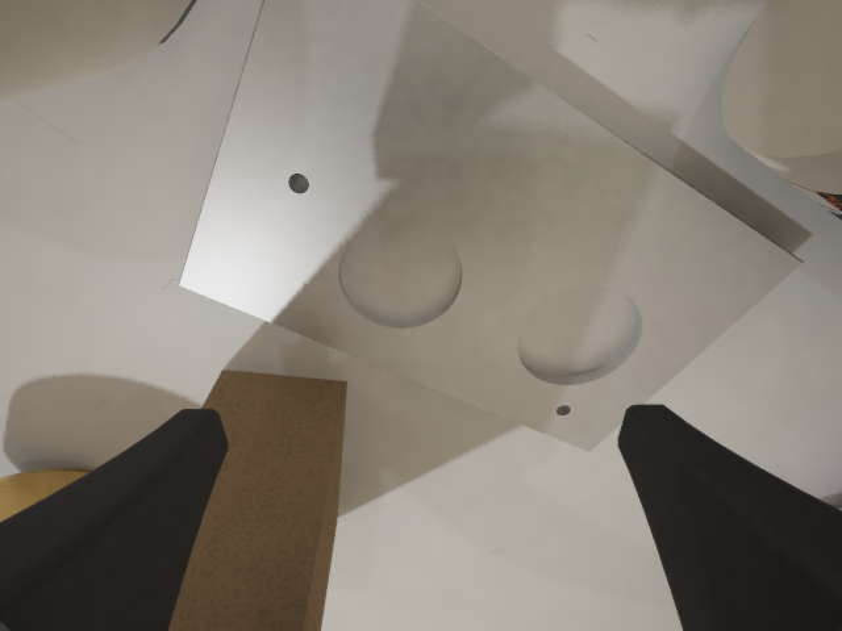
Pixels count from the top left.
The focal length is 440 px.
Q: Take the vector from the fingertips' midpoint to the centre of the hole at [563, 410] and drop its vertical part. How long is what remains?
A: 3.0 inches
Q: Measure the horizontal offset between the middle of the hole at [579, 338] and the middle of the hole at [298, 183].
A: 4.0 inches
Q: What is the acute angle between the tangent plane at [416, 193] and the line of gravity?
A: 90°
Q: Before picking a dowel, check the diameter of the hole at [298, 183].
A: 0.2 inches
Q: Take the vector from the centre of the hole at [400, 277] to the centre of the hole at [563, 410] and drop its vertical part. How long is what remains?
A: 3.3 inches
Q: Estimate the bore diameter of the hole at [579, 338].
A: 1.6 inches
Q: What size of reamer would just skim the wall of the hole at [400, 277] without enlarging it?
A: 1.5 inches
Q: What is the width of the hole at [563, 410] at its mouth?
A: 0.2 inches
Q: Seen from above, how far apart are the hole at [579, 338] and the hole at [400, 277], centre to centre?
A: 2.5 inches
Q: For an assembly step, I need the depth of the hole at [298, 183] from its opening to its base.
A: 0.2 inches
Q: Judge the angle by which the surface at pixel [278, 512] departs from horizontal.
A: 90°
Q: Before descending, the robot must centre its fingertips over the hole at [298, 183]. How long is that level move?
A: 1.8 inches
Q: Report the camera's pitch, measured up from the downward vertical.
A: 33°
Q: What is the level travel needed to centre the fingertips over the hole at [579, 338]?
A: 2.3 inches
